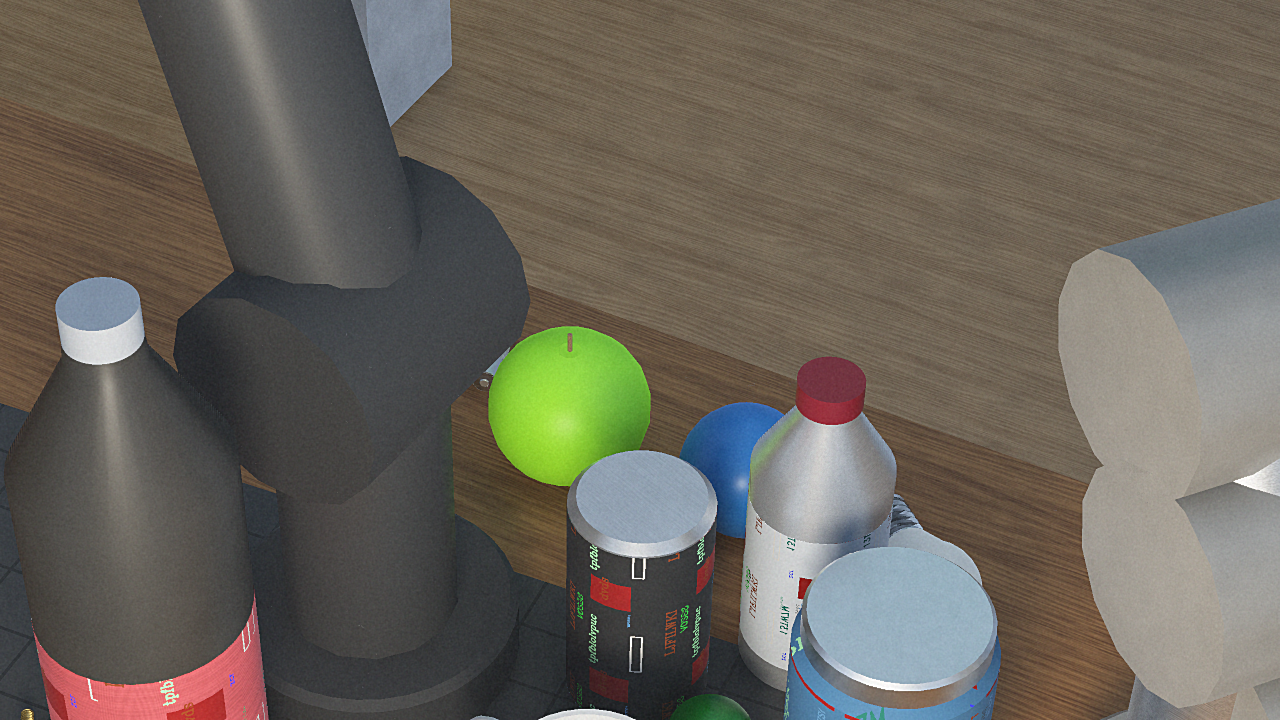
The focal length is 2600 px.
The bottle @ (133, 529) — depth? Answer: 37.6 in
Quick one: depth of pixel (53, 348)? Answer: 54.5 in
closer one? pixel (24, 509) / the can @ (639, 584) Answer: pixel (24, 509)
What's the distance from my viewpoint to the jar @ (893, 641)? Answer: 42.0 in
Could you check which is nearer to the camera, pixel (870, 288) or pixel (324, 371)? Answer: pixel (324, 371)
